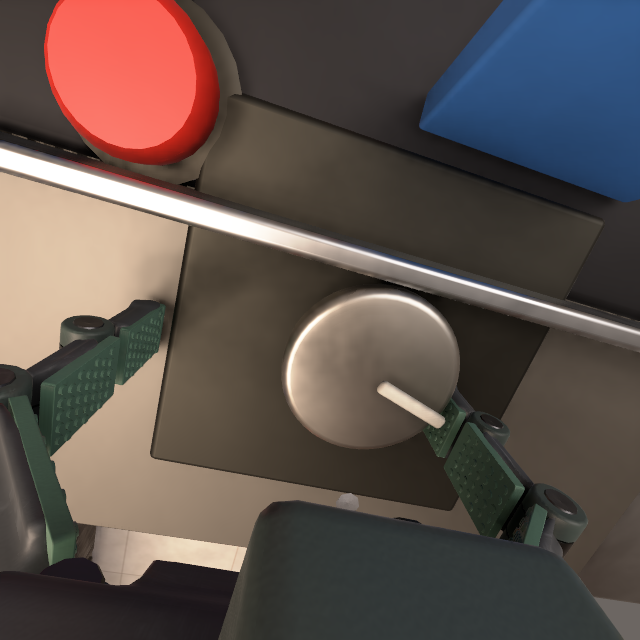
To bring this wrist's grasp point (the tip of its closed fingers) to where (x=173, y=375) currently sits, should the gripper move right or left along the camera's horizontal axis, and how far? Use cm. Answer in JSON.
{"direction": "left", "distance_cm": 6.0}

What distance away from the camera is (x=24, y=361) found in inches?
6.66

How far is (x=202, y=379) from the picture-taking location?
17.2cm

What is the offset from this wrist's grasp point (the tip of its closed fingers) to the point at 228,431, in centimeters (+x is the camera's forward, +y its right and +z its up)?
(1.3, -3.7, -3.6)

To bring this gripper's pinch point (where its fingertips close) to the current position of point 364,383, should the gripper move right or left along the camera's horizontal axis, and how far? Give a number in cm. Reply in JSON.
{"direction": "right", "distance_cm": 2.9}

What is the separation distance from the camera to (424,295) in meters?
0.165

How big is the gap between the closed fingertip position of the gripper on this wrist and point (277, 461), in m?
0.060

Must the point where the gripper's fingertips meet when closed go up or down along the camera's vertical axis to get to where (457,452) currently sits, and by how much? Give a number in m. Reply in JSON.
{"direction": "down", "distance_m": 0.031}

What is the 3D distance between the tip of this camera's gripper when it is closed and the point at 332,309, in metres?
0.047

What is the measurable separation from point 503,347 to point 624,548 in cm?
20.9

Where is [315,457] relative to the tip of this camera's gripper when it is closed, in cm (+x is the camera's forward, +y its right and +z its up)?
(2.2, 0.8, -5.3)

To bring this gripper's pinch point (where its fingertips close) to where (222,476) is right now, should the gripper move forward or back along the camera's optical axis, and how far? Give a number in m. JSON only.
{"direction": "forward", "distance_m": 0.030}

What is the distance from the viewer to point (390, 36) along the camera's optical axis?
5.17 inches

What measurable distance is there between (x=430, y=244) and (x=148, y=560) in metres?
1.768

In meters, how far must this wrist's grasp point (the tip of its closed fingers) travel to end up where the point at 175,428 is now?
0.072

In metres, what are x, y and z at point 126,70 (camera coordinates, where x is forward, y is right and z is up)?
(0.110, -0.060, 0.077)

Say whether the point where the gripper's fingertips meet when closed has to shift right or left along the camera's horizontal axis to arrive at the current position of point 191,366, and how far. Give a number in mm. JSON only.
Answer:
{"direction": "left", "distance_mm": 51}

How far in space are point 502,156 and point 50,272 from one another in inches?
7.80

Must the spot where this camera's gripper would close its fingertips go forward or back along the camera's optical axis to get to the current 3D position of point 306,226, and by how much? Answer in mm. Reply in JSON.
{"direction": "back", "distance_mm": 34}

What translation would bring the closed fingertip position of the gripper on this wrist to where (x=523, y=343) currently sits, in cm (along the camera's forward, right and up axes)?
(0.7, 11.3, 1.0)
